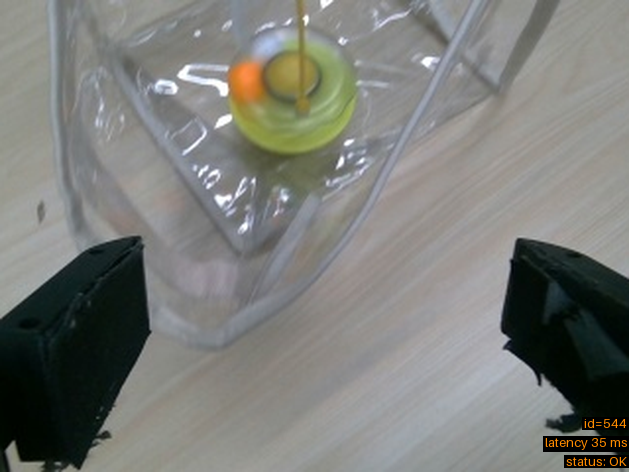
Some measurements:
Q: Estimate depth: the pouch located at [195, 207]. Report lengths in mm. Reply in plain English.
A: As far as I can tell, the pouch located at [195, 207] is 306 mm from the camera.
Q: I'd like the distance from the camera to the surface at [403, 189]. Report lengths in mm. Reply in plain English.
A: From the viewpoint of this photo, the surface at [403, 189] is 324 mm away.
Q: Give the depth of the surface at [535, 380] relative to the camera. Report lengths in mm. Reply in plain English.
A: In camera coordinates, the surface at [535, 380] has a depth of 297 mm.
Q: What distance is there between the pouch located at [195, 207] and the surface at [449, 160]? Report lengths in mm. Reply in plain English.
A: The 3D distance between the pouch located at [195, 207] and the surface at [449, 160] comes to 194 mm.
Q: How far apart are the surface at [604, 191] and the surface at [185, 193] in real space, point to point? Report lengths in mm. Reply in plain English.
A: The segment joining the surface at [604, 191] and the surface at [185, 193] has a length of 315 mm.
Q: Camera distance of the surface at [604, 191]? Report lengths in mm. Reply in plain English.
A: Relative to the camera, the surface at [604, 191] sits at a depth of 336 mm.
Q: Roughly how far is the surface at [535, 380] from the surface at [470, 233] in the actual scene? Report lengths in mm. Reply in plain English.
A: From the surface at [535, 380] to the surface at [470, 233] it is 108 mm.
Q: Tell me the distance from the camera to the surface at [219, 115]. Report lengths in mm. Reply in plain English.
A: As far as I can tell, the surface at [219, 115] is 325 mm from the camera.
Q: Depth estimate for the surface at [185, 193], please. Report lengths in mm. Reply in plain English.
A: From the lens, the surface at [185, 193] is about 308 mm away.
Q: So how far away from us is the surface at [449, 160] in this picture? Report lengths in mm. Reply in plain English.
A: The z-distance from the camera to the surface at [449, 160] is 332 mm.
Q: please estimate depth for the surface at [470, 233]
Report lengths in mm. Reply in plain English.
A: From where the picture was taken, the surface at [470, 233] is about 320 mm away.
